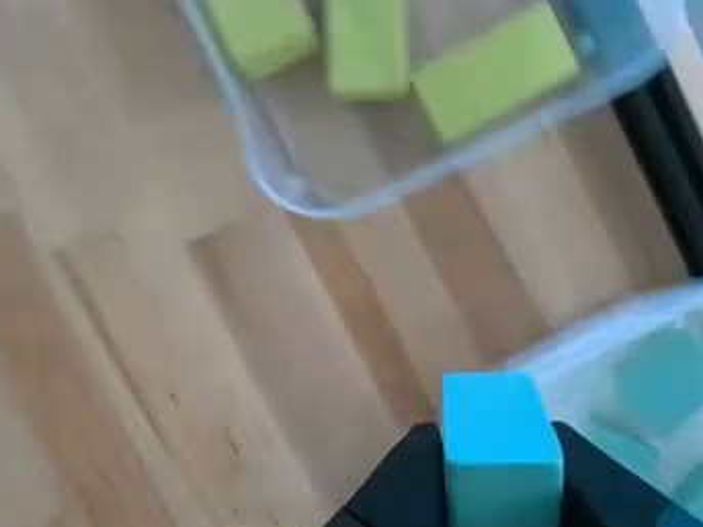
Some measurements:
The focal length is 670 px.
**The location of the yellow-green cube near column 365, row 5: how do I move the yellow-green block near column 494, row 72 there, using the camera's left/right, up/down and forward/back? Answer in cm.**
4.9 centimeters to the left, 2.3 centimeters up and 0.7 centimeters back

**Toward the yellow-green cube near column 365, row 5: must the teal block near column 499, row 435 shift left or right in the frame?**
left

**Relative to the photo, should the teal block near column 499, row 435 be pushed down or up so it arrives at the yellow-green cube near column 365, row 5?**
up

